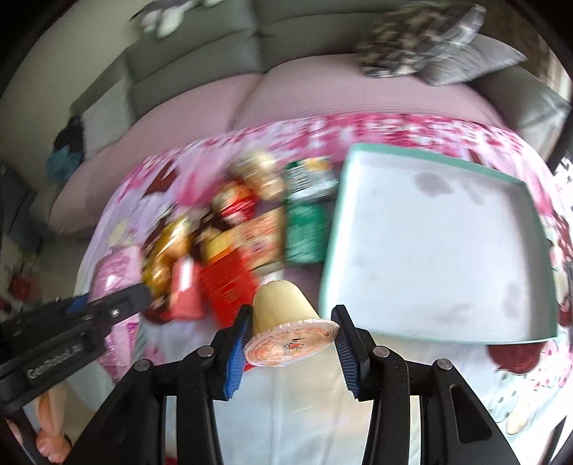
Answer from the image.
| the point at (x=475, y=289) depth estimate | 170 millimeters |
| the teal tray near (x=423, y=157) depth estimate | 240 millimeters |
| the jelly cup near (x=283, y=304) depth estimate | 106 millimeters |
| the point at (x=347, y=92) depth estimate | 386 millimeters |
| the point at (x=235, y=370) depth estimate | 74 millimeters |
| the point at (x=395, y=154) depth estimate | 253 millimeters |
| camera-nearest of the point at (x=361, y=187) and the point at (x=459, y=275) | the point at (x=459, y=275) |
